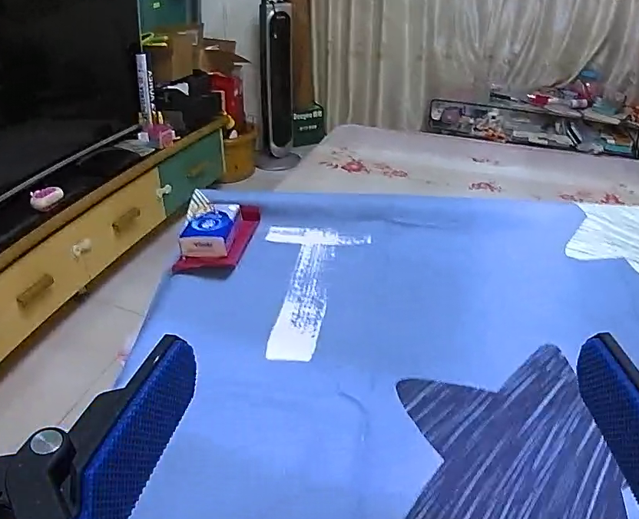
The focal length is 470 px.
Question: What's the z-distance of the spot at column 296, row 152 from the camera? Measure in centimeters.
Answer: It's 269.8 centimeters away.

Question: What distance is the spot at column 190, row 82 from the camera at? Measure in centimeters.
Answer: Its depth is about 207.9 centimeters.

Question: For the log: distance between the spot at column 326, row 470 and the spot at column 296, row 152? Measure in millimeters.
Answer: Estimated: 2530 millimeters.

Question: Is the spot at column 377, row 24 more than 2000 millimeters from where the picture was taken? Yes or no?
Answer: Yes

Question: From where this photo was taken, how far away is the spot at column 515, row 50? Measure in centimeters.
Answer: Close to 249.1 centimeters.

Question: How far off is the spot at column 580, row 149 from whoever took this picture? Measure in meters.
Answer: It's 2.226 meters away.

